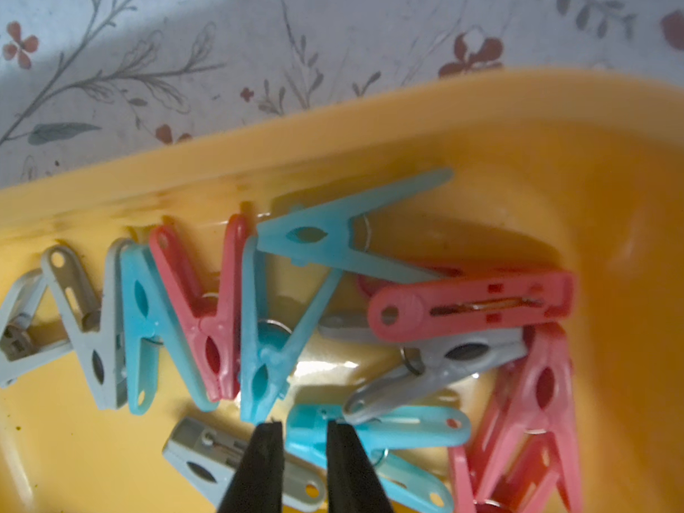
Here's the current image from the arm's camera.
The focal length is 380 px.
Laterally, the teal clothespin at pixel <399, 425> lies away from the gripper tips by 29 millimeters to the right.
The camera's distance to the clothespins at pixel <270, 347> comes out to 119 millimeters.
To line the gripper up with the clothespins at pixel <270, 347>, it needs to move 11 millimeters to the left.
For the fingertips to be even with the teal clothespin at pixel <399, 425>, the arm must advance 18 millimeters.
